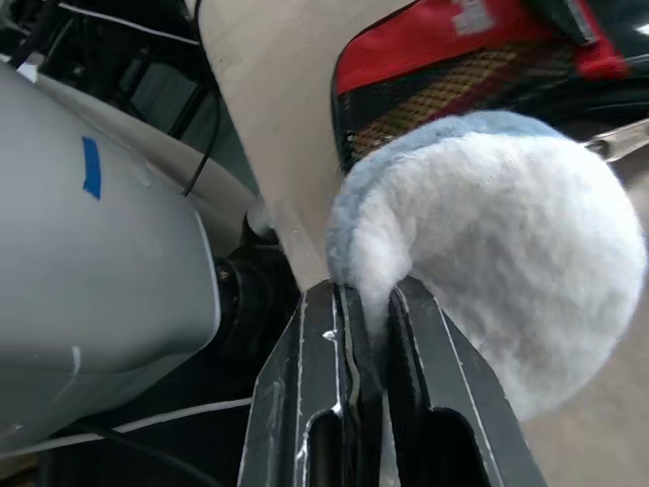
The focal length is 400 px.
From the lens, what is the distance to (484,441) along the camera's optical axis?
56 millimetres

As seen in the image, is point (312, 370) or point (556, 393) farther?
point (556, 393)

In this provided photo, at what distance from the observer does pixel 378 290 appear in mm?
78

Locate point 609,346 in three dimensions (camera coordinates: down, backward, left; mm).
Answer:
(23, -89, -65)

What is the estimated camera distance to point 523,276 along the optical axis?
88 millimetres

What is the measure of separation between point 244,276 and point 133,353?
0.114 metres

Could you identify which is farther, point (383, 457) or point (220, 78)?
point (220, 78)

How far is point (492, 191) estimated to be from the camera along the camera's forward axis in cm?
8.2

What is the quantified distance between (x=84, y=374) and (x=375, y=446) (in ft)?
0.577

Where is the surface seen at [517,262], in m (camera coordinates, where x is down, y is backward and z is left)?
(0.004, -0.087, -0.044)

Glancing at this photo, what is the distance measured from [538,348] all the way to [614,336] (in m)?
0.016

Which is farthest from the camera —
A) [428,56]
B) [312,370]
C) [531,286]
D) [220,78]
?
[220,78]

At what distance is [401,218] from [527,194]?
2.6cm

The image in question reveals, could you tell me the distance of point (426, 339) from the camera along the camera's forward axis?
6.8 centimetres

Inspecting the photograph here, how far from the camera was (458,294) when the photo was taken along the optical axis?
9.4 centimetres

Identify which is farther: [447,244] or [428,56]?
[428,56]

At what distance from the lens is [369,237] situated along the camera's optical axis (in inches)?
3.12

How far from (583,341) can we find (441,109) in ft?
0.403

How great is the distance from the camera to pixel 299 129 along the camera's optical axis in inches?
10.09

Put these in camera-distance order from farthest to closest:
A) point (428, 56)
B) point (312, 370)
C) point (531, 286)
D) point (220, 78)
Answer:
point (220, 78), point (428, 56), point (531, 286), point (312, 370)

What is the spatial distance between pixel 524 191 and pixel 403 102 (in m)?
0.125

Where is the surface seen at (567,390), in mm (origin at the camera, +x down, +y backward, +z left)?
(34, -91, -57)

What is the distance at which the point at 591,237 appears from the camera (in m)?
0.082
